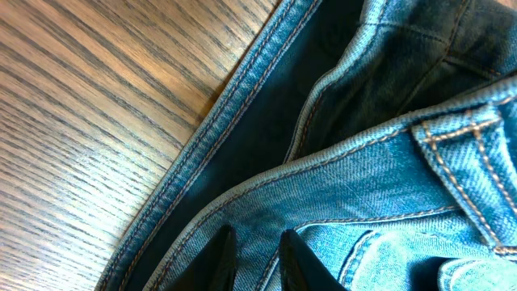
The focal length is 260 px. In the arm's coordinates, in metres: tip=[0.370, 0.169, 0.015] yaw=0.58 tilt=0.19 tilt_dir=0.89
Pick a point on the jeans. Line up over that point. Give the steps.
Jeans: pixel (350, 149)
Going straight down, the gripper lands at: (254, 228)
Gap right in the image ≈ 0.029 m
Gap up in the image ≈ 0.036 m
Image right, in the arm's axes = (cos(yaw), sin(yaw)) = (cos(0.58), sin(0.58)) = (0.836, 0.548)
Image up, in the arm's axes = (-sin(yaw), cos(yaw)) = (-0.548, 0.836)
Move = gap right × image right + gap up × image up = 0.029 × (0.836, 0.548) + 0.036 × (-0.548, 0.836) = (0.005, 0.046) m
Goal = tip + move = (0.370, 0.169) + (0.005, 0.046) = (0.375, 0.215) m
Distance to move = √(0.005² + 0.046²) = 0.046 m
Lined up before the move (within 0.02 m)? 0.046 ≥ 0.02, so no
